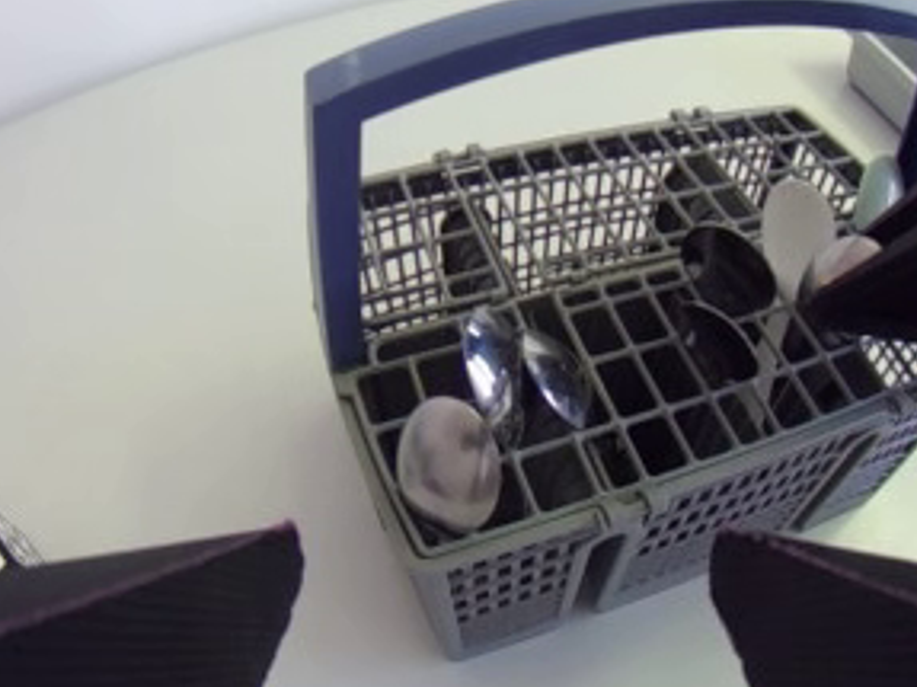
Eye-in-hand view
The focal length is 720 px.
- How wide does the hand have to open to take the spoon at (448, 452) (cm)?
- It's about 2.5 cm across.
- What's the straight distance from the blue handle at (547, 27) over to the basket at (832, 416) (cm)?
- Roughly 13.6 cm.
